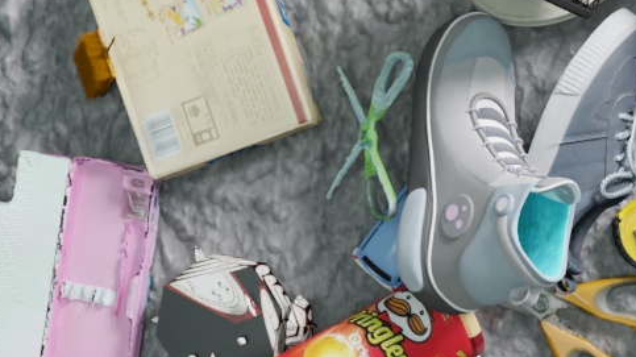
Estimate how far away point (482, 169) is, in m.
0.891
